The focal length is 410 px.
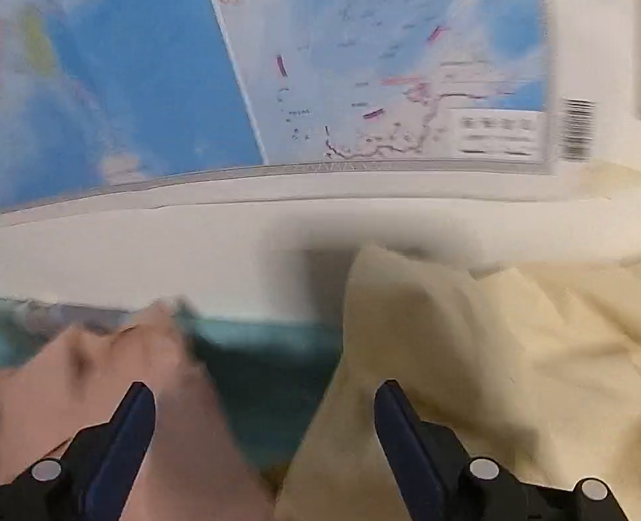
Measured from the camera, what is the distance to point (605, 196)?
0.144m

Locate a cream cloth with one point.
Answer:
(560, 422)

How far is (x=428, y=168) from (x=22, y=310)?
40.2 centimetres

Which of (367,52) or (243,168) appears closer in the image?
(367,52)

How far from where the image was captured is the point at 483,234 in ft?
0.555

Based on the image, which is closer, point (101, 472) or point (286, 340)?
point (101, 472)

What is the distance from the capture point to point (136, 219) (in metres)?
0.216

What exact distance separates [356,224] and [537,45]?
0.364ft

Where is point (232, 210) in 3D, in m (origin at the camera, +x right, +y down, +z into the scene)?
(-0.042, -0.024, 0.197)

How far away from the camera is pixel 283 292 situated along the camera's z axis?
222mm

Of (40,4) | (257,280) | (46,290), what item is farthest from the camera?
(46,290)

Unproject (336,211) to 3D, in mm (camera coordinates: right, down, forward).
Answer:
(7, -22, 183)

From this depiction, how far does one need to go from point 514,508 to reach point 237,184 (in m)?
0.168

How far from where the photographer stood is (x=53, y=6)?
0.133 meters

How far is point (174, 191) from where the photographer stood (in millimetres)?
198

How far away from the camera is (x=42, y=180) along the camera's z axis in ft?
0.693

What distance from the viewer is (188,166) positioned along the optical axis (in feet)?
0.612

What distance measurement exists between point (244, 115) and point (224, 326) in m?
0.138
